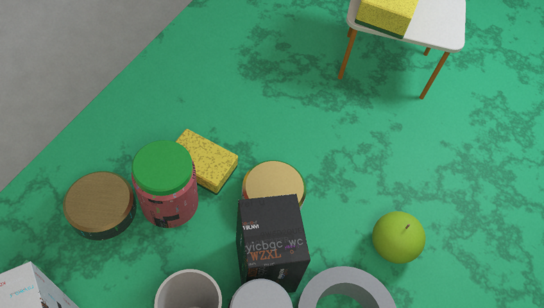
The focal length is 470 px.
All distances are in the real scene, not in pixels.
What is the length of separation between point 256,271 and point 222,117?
0.965 ft

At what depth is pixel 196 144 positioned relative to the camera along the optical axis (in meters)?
0.65

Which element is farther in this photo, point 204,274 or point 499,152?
point 499,152

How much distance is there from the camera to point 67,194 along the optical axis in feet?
1.93

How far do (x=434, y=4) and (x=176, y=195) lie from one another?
472mm

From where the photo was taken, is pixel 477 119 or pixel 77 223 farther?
pixel 477 119

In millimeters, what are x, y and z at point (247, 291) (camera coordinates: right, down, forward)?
(-23, 129, 445)

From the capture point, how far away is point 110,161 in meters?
0.66

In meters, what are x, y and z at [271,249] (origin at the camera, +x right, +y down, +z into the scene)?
(-0.001, 0.098, 0.485)

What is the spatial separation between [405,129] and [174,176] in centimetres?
37.9

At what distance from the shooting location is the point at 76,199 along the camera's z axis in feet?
1.92

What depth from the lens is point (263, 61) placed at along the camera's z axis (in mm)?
780

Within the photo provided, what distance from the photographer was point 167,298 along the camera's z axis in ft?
1.63

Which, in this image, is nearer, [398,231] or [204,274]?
[204,274]

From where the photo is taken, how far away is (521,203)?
2.237 ft

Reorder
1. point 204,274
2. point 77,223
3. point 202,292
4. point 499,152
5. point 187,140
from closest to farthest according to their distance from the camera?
point 204,274, point 202,292, point 77,223, point 187,140, point 499,152

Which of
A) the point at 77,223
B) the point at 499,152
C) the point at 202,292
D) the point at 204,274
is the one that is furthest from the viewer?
the point at 499,152

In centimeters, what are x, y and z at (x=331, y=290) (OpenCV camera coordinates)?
(7.2, 16.6, 57.2)

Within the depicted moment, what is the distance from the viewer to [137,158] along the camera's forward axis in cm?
54.3

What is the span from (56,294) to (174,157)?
188 millimetres

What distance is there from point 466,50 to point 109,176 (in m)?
0.64

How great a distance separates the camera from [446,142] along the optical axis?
72.7 cm

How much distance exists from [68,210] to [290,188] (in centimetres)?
27.8
